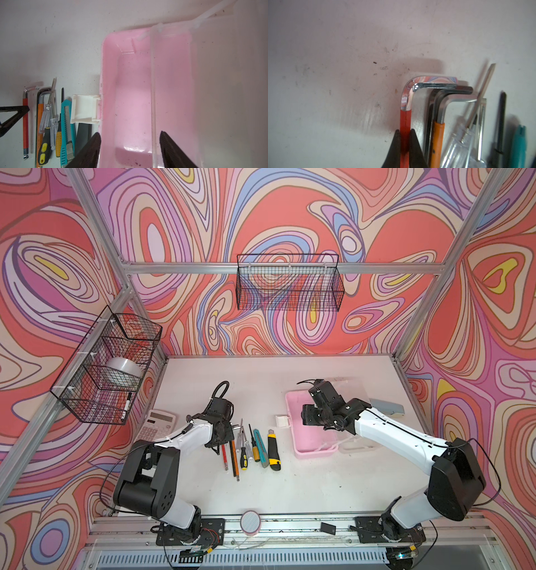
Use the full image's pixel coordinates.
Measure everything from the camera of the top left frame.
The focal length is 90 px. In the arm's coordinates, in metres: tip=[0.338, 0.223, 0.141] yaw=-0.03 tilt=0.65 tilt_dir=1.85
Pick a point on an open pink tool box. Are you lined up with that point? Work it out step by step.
Open pink tool box: pixel (103, 58)
Where the gripper would land if it went straight down: (140, 115)
Offset right in the picture ≈ -0.060 m
Offset up in the picture ≈ 0.106 m
Picture right, in the arm's axes = (cos(yaw), sin(yaw)) = (cos(-0.03), sin(-0.03)) = (1.000, -0.030)
Picture up, in the arm's axes = (-sin(yaw), cos(yaw)) = (0.030, 1.000)
Move = offset right · picture right + offset up · picture up = -0.060 · (1.000, -0.030) + 0.106 · (0.030, 1.000) = (-0.057, 0.108) m
New position = tip + move = (0.338, 0.223) + (-0.057, 0.108) = (0.281, 0.331) m
Distance to move = √((-0.057)² + 0.108²) = 0.122 m
Lined up (within 0.02 m)? 0.122 ≥ 0.02, so no
